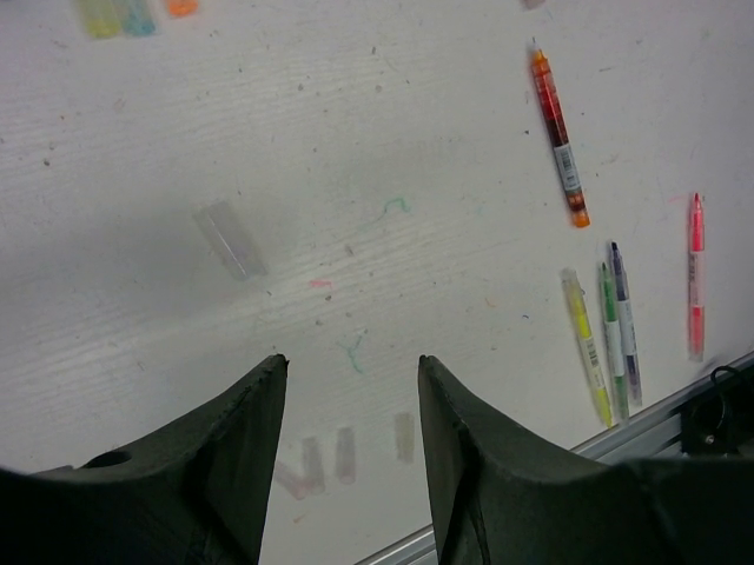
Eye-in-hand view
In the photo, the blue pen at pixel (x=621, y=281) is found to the right of the gripper.
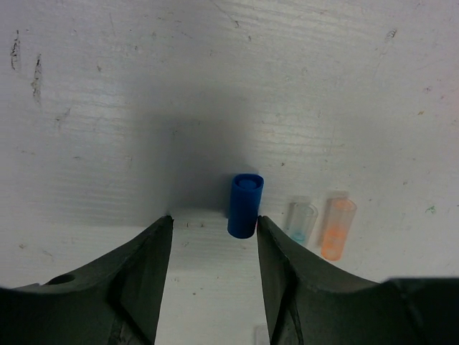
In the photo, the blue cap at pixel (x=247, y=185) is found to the right of the gripper.
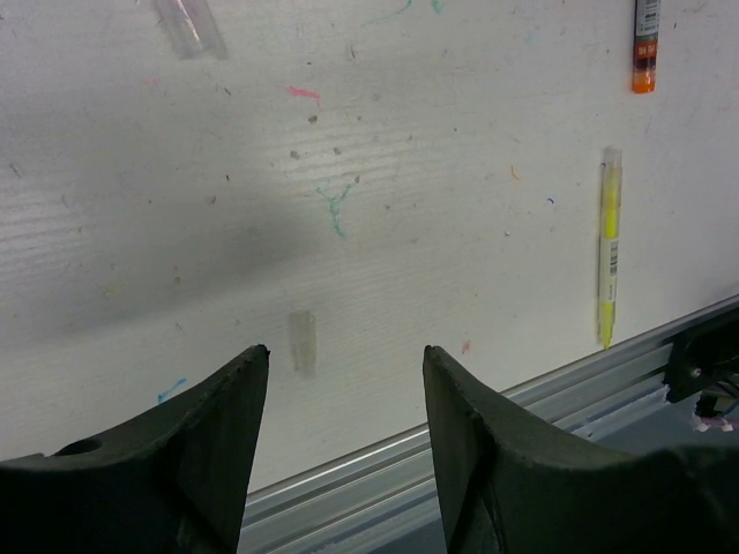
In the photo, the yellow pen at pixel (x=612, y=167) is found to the right of the gripper.
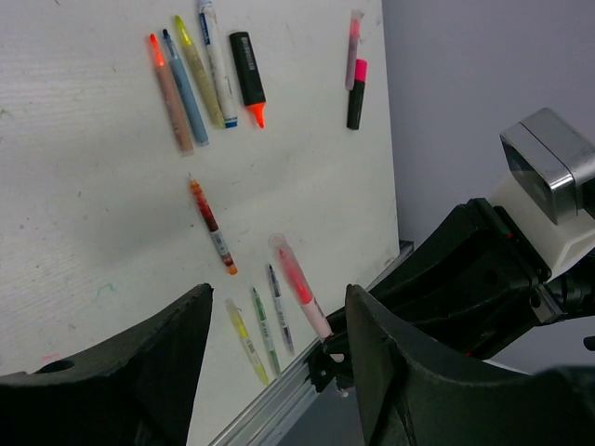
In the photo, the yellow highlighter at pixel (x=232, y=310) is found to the left of the gripper.
